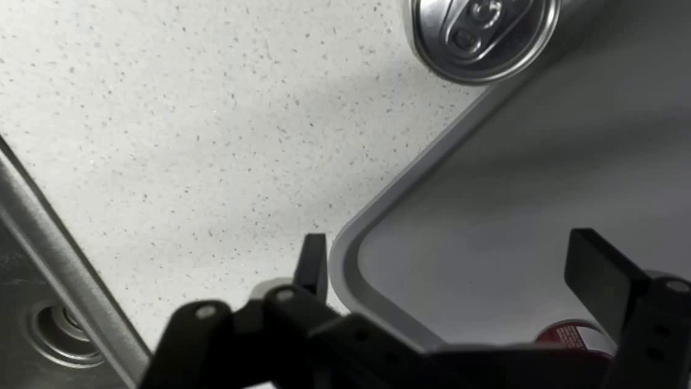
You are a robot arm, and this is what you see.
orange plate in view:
No.
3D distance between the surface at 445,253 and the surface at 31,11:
308mm.
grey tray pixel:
506,198
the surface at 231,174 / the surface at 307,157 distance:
56mm.
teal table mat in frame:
No.
